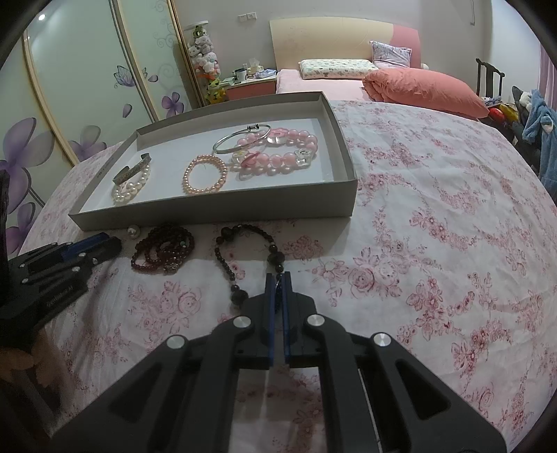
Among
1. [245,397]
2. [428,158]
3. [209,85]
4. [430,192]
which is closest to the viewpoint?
[245,397]

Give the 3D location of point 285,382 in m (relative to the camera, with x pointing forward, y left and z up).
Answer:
(0.092, -0.004, -0.082)

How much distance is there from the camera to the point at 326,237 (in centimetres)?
14.7

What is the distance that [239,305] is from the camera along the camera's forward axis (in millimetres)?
124

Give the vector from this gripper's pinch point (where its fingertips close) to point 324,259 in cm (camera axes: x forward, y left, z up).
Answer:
(0.7, -2.9, 1.6)

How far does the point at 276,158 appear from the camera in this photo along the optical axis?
0.636 feet

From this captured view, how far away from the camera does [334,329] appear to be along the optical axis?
0.237ft

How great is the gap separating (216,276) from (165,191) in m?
0.129

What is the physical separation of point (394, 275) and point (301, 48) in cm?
214.4

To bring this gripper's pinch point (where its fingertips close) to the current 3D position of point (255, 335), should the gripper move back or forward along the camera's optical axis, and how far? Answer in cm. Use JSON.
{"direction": "back", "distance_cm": 5.4}

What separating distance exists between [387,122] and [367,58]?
199.7 centimetres

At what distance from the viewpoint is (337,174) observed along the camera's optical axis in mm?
179

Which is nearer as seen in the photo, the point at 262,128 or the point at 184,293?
the point at 184,293

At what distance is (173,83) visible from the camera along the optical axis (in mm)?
1435

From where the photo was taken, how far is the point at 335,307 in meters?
0.116

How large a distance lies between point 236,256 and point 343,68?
1.781 meters

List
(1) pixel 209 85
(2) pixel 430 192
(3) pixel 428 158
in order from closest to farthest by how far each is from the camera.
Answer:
(2) pixel 430 192 → (3) pixel 428 158 → (1) pixel 209 85

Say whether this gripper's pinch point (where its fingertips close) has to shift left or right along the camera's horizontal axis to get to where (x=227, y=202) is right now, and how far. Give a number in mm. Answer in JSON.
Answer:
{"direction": "left", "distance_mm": 36}

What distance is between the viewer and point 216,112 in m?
0.283

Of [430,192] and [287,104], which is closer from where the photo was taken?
[430,192]

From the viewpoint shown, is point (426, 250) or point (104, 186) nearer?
point (426, 250)

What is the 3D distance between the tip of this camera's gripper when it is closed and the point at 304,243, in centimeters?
3.5

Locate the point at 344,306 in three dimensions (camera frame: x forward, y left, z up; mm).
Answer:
(115, -39, -46)

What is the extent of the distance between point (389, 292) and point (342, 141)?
0.126m

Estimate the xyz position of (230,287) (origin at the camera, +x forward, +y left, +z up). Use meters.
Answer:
(0.133, 0.031, -0.039)

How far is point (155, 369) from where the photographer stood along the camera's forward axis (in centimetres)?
5.2

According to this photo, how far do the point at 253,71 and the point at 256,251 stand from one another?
6.789 ft
